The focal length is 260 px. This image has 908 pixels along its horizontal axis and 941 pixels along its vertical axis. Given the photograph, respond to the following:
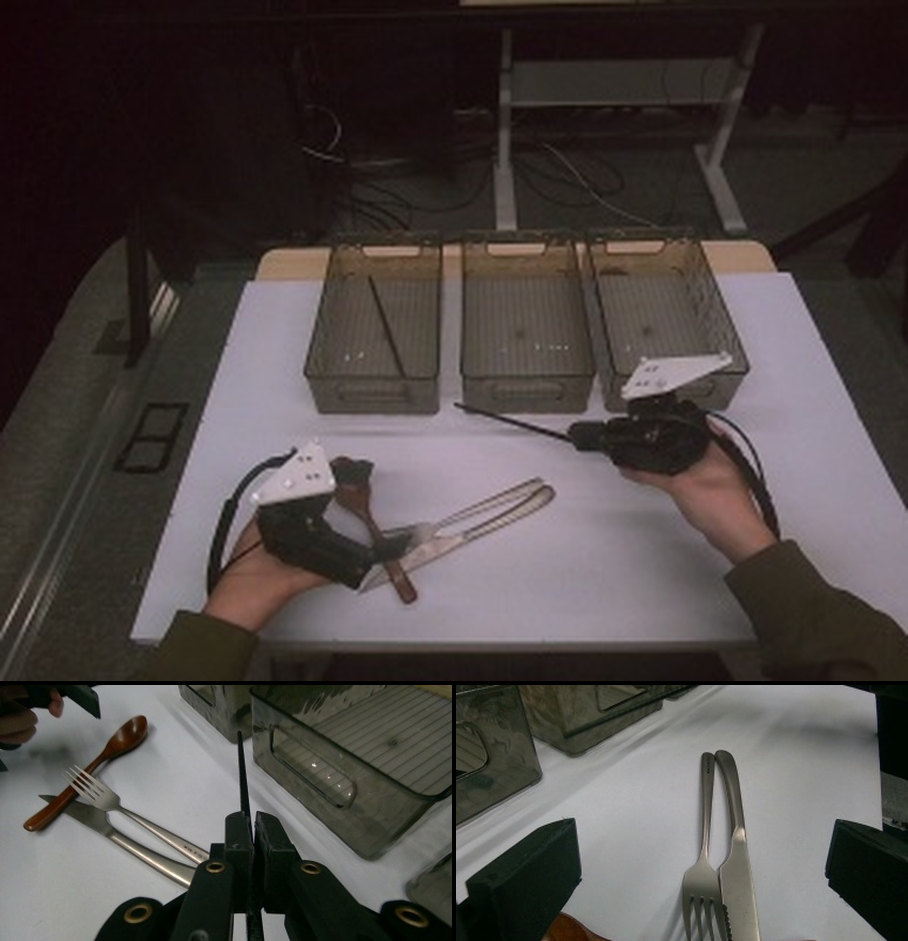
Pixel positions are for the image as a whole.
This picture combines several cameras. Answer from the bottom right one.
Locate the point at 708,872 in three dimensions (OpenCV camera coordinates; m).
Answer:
(0.017, 0.039, 0.167)

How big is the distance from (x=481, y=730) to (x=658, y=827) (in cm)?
12.5

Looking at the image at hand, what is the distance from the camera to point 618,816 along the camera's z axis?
7.56 inches

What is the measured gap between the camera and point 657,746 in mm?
263

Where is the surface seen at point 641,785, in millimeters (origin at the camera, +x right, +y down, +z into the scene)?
(-35, -24, 219)

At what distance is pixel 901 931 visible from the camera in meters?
0.063

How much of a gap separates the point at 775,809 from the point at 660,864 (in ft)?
0.371

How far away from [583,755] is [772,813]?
7.03 inches

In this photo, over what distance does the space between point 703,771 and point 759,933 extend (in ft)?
0.479

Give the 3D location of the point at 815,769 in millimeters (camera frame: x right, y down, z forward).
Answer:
(142, -46, 271)

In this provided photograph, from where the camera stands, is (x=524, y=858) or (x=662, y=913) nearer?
(x=524, y=858)

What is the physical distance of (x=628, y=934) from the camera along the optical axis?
135mm

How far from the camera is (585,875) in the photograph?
0.155 metres

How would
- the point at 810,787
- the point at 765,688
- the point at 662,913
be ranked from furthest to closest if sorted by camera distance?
the point at 765,688, the point at 810,787, the point at 662,913

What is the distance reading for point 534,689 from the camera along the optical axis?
199 millimetres

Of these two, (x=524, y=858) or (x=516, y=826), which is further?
(x=516, y=826)

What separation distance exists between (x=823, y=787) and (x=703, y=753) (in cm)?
12.3

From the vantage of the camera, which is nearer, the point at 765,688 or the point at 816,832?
the point at 816,832

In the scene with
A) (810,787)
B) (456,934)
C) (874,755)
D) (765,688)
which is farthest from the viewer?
(765,688)

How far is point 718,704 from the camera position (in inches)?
13.97

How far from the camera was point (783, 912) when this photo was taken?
0.155 metres

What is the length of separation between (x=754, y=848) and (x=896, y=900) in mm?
124

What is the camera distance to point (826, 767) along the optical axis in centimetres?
27.7
